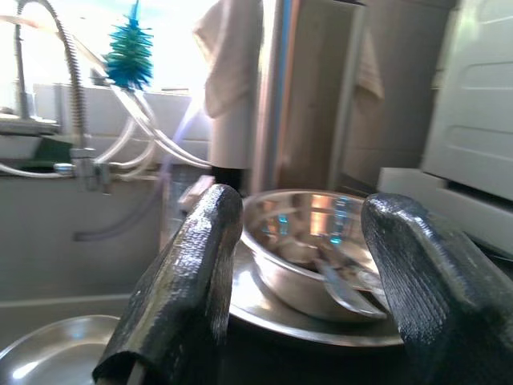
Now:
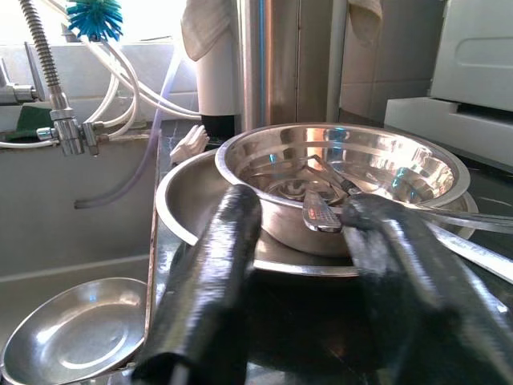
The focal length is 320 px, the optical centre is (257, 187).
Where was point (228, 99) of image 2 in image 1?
[238, 154]
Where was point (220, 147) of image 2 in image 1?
hidden
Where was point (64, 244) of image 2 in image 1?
[55, 275]
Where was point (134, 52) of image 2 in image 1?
[153, 100]
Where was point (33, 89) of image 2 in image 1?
[55, 124]
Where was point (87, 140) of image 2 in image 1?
[101, 179]
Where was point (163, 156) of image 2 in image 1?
[171, 202]
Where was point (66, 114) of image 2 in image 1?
[86, 153]
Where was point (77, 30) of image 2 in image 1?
[111, 81]
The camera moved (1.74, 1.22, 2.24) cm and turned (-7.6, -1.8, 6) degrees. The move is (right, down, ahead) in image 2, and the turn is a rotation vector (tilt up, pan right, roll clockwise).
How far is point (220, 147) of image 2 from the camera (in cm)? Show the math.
In image 1: hidden, so can't triangulate
Depth ≈ 20.7 cm
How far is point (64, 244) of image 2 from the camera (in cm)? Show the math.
In image 1: (55, 275)
Lens distortion: small
With the camera's turn undone = (55, 275) rotated by (7.6, 1.8, -6) degrees = (82, 248)
Disparity in x = 82 - 64 = 18 px
Pixels from centre = 82 - 257 = -175 px
Depth = (focal length · move right - pixels from centre · move ahead) / disparity = (320 · 1.74 - (-175) · 2.24) / 18 = (556.8 - (-392)) / 18 = 948.8 / 18 = 52.7 cm
